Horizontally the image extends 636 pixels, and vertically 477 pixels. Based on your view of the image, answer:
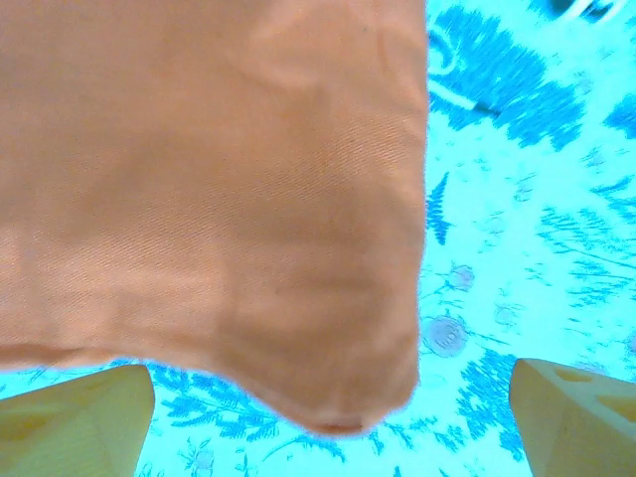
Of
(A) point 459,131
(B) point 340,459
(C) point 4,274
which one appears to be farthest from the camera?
(A) point 459,131

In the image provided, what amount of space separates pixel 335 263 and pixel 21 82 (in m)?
0.169

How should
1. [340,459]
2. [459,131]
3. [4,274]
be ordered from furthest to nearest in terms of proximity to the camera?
1. [459,131]
2. [340,459]
3. [4,274]

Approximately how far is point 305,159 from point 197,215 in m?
0.054

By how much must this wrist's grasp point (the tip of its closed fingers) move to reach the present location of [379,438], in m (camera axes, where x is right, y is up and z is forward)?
(0.034, -0.091, 0.147)

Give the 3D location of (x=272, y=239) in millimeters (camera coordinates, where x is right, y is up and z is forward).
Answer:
(-22, 0, 172)

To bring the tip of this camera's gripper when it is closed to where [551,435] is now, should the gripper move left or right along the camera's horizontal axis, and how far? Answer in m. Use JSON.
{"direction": "right", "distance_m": 0.045}

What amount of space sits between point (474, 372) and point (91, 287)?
0.228m

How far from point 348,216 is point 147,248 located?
0.089 meters

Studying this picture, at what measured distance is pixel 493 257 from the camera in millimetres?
261

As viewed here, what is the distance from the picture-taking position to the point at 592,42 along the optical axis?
0.285 m

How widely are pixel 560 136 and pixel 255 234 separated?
0.237m

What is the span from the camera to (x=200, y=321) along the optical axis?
0.178m

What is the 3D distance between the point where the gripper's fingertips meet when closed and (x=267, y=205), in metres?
0.097

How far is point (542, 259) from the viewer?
0.265 metres

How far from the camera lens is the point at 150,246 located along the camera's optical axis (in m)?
0.170

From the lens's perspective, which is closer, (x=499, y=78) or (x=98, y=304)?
(x=98, y=304)

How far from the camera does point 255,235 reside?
172 millimetres

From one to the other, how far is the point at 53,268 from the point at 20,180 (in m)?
0.045

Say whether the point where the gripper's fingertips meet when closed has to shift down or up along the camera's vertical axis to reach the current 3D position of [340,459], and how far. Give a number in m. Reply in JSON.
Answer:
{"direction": "down", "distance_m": 0.102}

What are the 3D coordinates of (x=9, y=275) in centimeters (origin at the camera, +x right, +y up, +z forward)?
(-13.9, -1.6, 17.0)

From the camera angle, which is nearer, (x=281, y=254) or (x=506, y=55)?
(x=281, y=254)

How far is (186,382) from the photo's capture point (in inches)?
9.05

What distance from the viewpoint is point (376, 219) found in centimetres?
17.0

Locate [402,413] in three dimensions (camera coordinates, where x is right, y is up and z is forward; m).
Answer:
(0.052, -0.111, 0.244)

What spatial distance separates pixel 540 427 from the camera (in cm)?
8.2

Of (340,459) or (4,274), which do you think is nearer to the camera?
(4,274)
